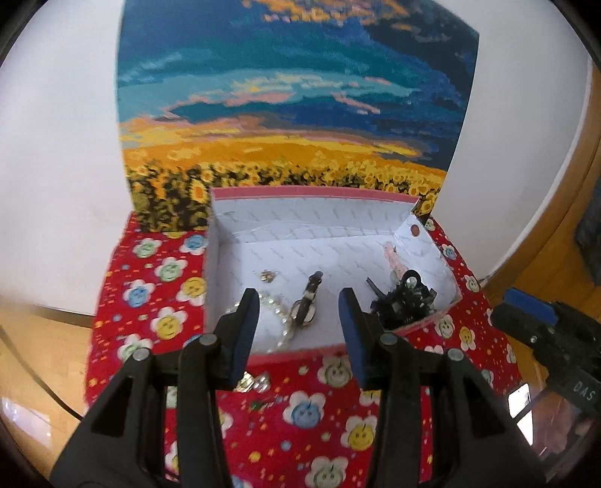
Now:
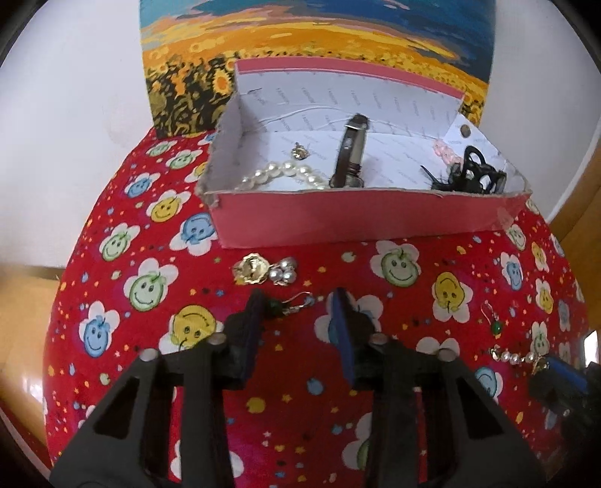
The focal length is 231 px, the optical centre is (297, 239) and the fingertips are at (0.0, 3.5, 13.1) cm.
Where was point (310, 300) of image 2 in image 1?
[279, 399]
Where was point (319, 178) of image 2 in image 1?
[283, 307]
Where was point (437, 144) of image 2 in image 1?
[386, 246]
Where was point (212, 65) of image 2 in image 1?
[190, 175]
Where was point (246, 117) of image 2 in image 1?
[222, 231]
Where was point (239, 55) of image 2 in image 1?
[214, 168]
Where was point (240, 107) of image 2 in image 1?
[217, 227]
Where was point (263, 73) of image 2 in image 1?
[237, 199]
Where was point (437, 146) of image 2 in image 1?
[386, 249]
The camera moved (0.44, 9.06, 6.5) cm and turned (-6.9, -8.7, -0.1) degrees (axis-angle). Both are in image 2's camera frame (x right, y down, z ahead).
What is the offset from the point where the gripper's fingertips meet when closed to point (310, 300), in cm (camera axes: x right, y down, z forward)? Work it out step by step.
Match in image 1: (279, 399)
Lens distortion: too large to triangulate
Estimated depth ≈ 12.5 cm
Right of the camera = (x - centre x) · depth / focal length = (310 - 297) · 12.5 / 231 = 0.7 cm
Down from the camera = (y - centre y) · depth / focal length = (300 - 239) · 12.5 / 231 = 3.3 cm
Offset = (right, down, depth) - fingertips = (0.7, 3.3, 12.5) - (0.0, 3.5, 13.1) = (0.7, -0.2, -0.6) cm
Would the fingertips close on that exact spot? yes
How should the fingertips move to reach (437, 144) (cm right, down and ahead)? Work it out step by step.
Match in image 1: (386, 246)
Lens distortion: too large to triangulate
Estimated depth ≈ 23.2 cm
Right of the camera ≈ 17.5 cm
Down from the camera ≈ -11.9 cm
Offset = (right, down, depth) - fingertips = (17.5, -11.9, 23.2) - (0.0, 3.5, 13.1) = (17.5, -15.4, 10.1) cm
Would the fingertips close on that exact spot? no
